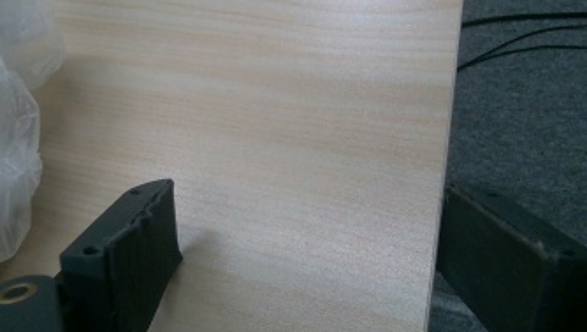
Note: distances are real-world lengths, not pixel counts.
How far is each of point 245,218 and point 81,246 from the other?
0.167ft

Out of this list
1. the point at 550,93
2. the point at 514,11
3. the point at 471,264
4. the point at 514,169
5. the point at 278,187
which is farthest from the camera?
the point at 514,11

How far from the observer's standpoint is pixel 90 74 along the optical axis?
0.145 meters

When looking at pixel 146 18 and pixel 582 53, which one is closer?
pixel 146 18

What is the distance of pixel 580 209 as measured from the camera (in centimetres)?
79.0

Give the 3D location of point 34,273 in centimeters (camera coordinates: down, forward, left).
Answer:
(3.2, 10.7, 7.6)

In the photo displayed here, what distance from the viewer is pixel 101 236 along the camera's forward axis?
65mm

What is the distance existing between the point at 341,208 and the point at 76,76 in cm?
11.7

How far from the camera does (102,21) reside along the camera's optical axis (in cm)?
16.0

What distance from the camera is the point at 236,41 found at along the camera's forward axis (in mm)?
142

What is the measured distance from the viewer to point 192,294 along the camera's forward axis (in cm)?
10.0

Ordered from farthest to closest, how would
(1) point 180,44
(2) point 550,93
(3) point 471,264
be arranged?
1. (2) point 550,93
2. (1) point 180,44
3. (3) point 471,264

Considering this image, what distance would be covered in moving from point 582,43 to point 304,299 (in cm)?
116.9

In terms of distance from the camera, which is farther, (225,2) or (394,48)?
(225,2)

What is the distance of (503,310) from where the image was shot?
0.238ft

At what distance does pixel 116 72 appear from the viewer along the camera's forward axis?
144 mm

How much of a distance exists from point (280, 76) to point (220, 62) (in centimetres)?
2.4

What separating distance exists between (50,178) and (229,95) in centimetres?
6.7

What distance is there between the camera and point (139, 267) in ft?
0.231

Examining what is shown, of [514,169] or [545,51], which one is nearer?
[514,169]

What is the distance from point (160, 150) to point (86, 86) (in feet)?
0.156

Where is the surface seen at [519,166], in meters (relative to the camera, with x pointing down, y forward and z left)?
(0.001, 0.849, -0.487)

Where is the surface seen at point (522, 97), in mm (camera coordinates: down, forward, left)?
(-160, 924, -536)
